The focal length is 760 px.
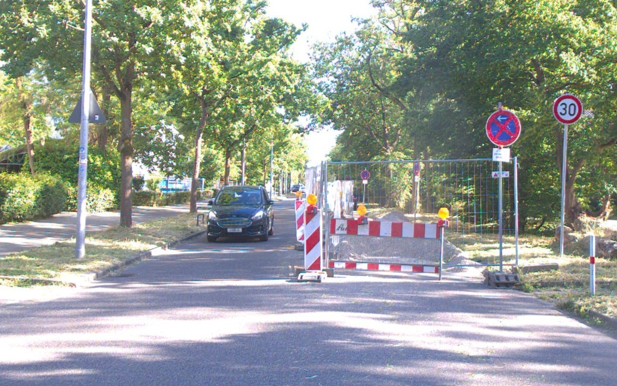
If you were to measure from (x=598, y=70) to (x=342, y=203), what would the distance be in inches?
898

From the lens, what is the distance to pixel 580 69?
19.4 meters

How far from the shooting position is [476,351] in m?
7.40

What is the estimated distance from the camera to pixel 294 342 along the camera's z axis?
7602mm

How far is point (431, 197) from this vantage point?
46774 mm

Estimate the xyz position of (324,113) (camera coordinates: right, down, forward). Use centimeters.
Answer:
(120, -555, 5528)

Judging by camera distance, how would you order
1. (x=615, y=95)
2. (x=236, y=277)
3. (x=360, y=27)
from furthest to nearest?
(x=360, y=27) → (x=615, y=95) → (x=236, y=277)

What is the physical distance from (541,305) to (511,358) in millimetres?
3796

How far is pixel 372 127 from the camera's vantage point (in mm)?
58438

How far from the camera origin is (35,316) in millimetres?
9741

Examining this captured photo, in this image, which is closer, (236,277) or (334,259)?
(236,277)

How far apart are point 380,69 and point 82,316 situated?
38.2 metres

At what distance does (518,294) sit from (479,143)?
15.1 m

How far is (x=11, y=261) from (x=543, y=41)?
44.8 feet

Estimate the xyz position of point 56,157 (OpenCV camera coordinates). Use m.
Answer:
(-11.92, -1.60, 35.88)

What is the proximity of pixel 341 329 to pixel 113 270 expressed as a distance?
301 inches

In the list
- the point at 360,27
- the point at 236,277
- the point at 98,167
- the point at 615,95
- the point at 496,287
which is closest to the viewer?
the point at 496,287

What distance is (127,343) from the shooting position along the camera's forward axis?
7.64m

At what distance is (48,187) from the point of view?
28.7m

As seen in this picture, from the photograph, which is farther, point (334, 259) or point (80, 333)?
point (334, 259)

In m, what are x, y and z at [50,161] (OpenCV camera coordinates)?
(-12.14, -1.42, 35.74)

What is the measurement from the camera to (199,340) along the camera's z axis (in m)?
7.98

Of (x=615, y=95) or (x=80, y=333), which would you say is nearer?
(x=80, y=333)
